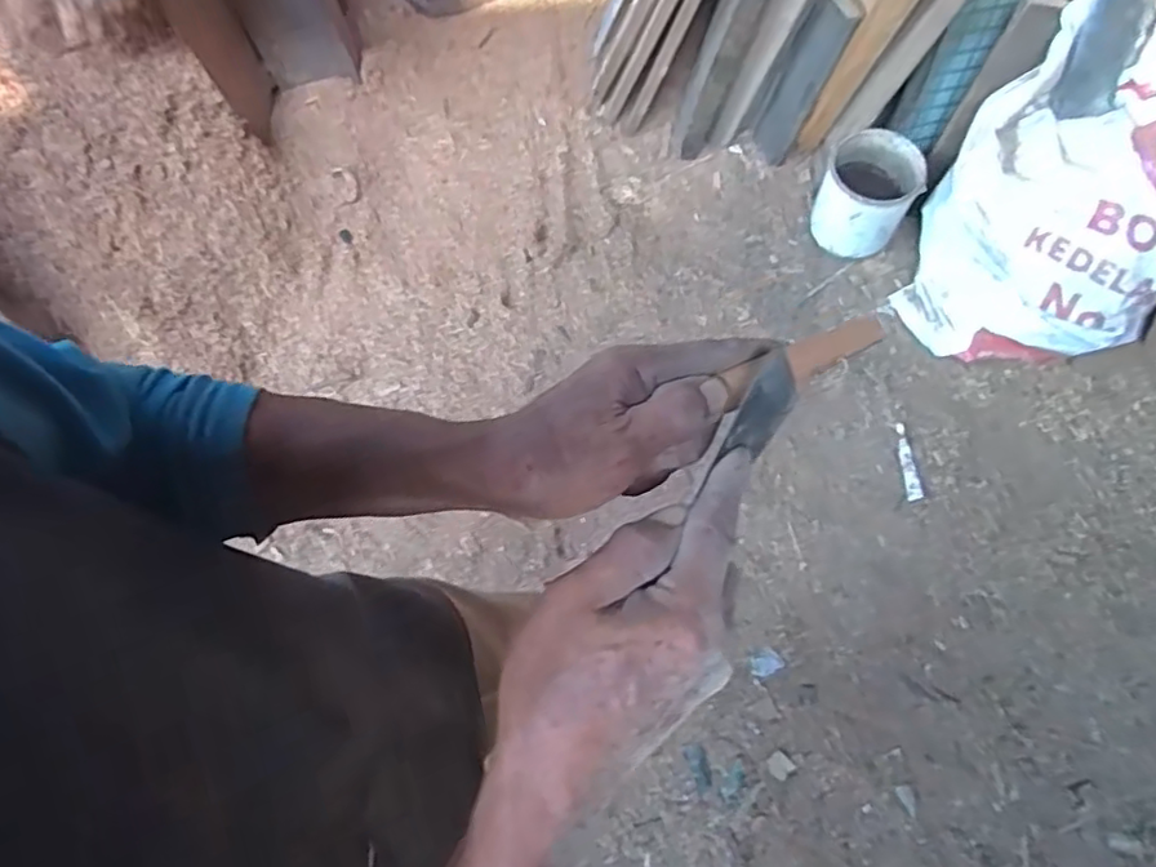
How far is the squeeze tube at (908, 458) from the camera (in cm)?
141.7
